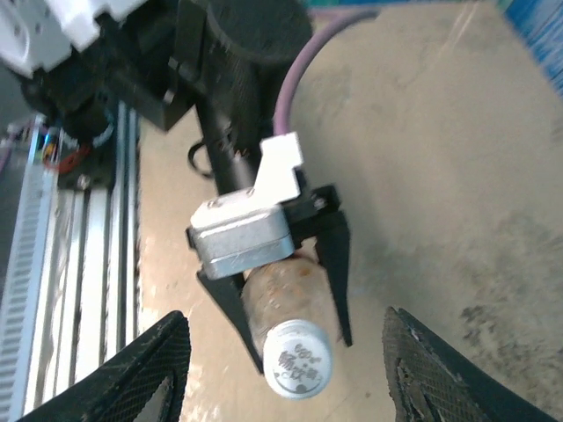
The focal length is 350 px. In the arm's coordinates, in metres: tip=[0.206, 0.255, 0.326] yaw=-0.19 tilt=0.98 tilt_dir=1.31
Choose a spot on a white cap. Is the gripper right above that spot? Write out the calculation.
White cap: pixel (297, 353)
Going straight down, the gripper lands at: (275, 347)
Offset right in the image: about 0.009 m
Offset up in the image: about -0.002 m
Image right, in the arm's axes = (cos(yaw), sin(yaw)) = (cos(-0.19), sin(-0.19)) = (0.982, -0.189)
Image up, in the arm's axes = (-sin(yaw), cos(yaw)) = (0.189, 0.982)
Move = offset right * image right + offset up * image up = 0.009 * (0.982, -0.189) + (-0.002) * (0.189, 0.982) = (0.008, -0.004) m
New position = tip + move = (0.206, 0.255) + (0.008, -0.004) = (0.214, 0.251) m
Length of the move = sqrt(0.008^2 + (-0.004)^2) = 0.009 m
Lined up (within 0.02 m)? 0.009 < 0.02, so yes
